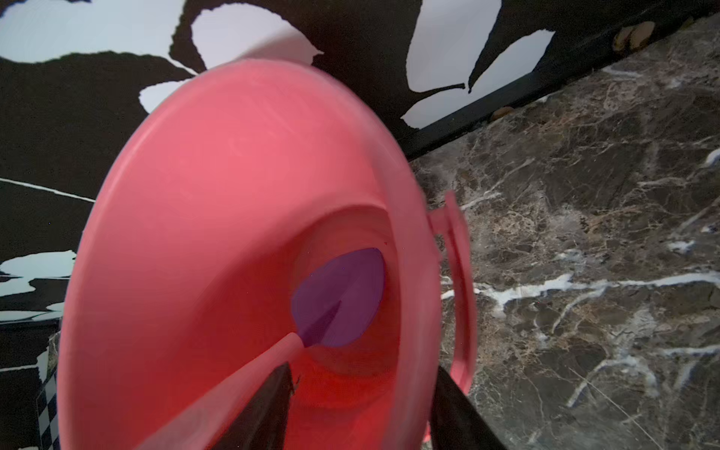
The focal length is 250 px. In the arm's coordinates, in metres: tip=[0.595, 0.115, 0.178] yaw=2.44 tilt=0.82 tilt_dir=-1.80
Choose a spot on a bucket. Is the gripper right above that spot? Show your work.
Bucket: at (261, 179)
Spot straight below the gripper: (432, 330)
Offset right in the image ≈ -0.087 m
Offset up in the image ≈ 0.101 m
Image right, in the arm's axes = (cos(yaw), sin(yaw)) = (cos(2.44), sin(2.44)) = (-0.764, 0.645)
Image up, in the arm's axes = (-sin(yaw), cos(yaw)) = (-0.645, -0.764)
Move = offset right * image right + offset up * image up = -0.087 * (-0.764, 0.645) + 0.101 * (-0.645, -0.764) = (0.001, -0.133) m
Goal = tip + move = (0.595, 0.115) + (0.001, -0.133) = (0.596, -0.018) m
Length of the move = sqrt(0.001^2 + (-0.133)^2) = 0.133 m
Lined up (within 0.02 m)? 0.133 >= 0.02, so no
